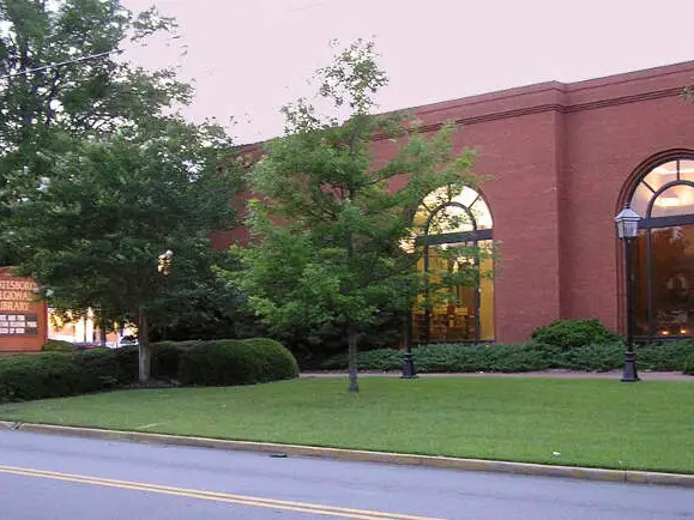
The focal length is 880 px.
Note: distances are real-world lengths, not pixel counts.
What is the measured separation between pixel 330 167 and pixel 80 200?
6749mm

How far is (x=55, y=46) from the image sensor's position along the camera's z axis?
94.8 ft

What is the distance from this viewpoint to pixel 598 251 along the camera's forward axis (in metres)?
25.7

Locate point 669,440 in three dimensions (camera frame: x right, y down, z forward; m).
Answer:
(4.39, 2.46, 11.86)

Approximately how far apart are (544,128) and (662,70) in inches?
145

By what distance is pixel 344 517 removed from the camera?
7841 millimetres

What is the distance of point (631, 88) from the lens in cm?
2521

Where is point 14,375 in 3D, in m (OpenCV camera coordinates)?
(-7.74, 2.70, 20.54)

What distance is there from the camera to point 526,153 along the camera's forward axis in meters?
26.7

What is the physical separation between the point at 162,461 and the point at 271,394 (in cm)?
821

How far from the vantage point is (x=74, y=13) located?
95.5ft

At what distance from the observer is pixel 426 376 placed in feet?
78.5

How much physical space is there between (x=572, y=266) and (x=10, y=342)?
53.0ft

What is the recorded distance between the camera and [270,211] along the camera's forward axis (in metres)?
18.9

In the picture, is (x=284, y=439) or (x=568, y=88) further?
(x=568, y=88)

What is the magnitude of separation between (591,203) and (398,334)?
751 cm

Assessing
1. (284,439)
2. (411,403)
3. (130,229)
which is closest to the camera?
(284,439)

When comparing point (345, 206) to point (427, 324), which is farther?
point (427, 324)

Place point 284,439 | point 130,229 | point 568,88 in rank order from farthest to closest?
1. point 568,88
2. point 130,229
3. point 284,439

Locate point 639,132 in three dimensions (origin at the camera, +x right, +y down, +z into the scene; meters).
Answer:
(8.43, -3.68, 25.12)

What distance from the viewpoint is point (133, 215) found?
21.7 meters

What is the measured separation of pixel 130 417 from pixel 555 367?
39.7ft
